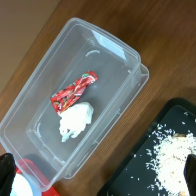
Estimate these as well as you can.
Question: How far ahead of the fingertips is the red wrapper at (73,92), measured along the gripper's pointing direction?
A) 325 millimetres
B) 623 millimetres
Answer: A) 325 millimetres

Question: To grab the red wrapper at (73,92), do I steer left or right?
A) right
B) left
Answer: B) left

